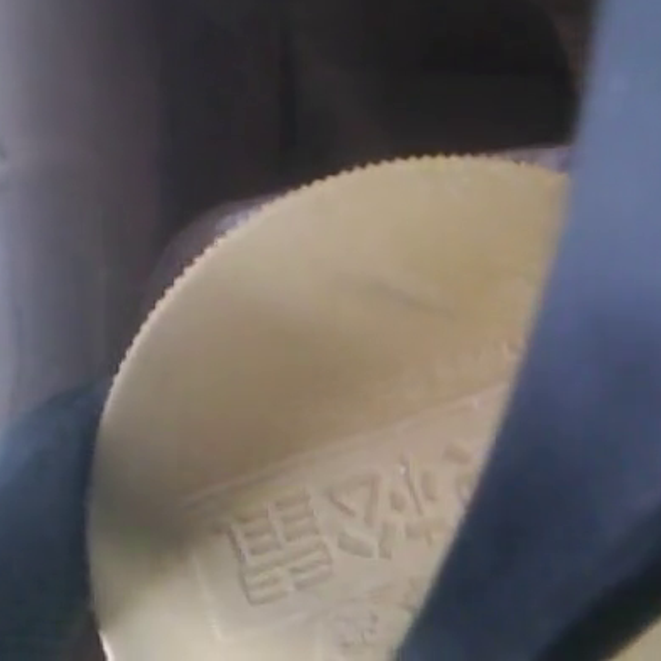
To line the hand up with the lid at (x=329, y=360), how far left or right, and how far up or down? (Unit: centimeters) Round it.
1 to the left / 2 up
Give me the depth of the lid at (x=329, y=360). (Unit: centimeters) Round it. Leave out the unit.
9
